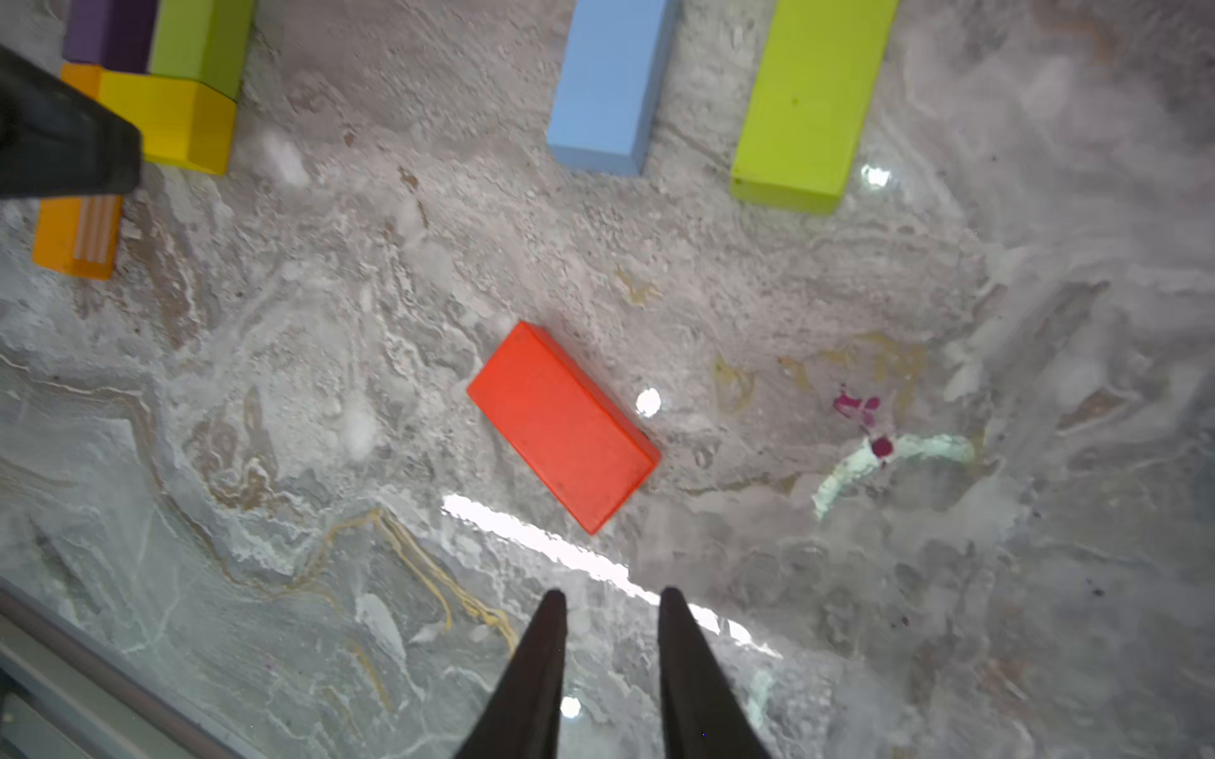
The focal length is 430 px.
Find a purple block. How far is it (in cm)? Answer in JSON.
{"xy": [107, 38], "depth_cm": 18.6}
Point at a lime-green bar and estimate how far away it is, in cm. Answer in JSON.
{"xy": [824, 49], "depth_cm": 11.2}
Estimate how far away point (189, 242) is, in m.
0.191
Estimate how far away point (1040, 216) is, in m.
0.112
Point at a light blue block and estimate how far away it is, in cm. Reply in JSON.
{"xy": [617, 45], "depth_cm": 12.7}
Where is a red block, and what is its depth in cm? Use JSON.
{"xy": [579, 444], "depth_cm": 12.9}
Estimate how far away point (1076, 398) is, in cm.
11.0
